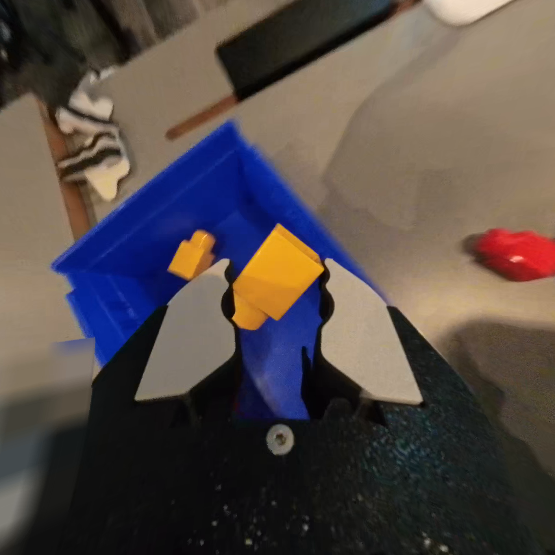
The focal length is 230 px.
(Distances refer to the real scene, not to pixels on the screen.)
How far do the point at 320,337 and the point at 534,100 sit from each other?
40.3 cm

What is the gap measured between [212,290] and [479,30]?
0.46 metres

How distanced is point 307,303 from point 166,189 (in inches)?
7.40

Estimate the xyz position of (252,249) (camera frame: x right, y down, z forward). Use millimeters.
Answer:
(-31, -35, 292)

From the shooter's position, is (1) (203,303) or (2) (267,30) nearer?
(1) (203,303)

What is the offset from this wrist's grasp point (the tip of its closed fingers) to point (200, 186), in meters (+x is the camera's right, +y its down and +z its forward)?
(-0.080, -0.084, 0.095)

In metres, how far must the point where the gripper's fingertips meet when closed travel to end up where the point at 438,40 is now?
0.39

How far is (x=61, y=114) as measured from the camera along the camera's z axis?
0.34 m

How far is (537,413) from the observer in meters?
0.22

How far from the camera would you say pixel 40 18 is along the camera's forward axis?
146.1 cm

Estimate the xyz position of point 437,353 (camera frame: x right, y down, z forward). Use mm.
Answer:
(51, 24, 73)

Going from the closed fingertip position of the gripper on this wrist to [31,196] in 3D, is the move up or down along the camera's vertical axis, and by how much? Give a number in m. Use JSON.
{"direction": "up", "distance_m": 0.104}

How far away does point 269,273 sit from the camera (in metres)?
0.12

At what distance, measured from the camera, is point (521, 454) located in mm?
219

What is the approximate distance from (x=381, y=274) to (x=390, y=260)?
1.8 centimetres

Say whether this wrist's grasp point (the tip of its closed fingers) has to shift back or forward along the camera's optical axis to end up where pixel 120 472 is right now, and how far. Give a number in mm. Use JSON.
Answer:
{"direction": "back", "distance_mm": 99}

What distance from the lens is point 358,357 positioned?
7.2 centimetres

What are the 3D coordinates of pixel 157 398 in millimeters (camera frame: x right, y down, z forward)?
(-31, 32, 61)

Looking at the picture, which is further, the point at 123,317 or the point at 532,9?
the point at 532,9

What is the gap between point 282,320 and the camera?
0.895 feet

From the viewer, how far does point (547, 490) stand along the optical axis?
212 millimetres

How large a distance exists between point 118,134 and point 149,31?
1564 millimetres

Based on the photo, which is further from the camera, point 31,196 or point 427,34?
point 31,196

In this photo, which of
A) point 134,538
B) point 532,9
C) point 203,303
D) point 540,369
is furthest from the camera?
point 532,9

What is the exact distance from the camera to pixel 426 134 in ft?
0.92

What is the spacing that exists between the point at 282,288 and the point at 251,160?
150 mm

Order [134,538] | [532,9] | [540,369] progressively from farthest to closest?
[532,9] → [540,369] → [134,538]
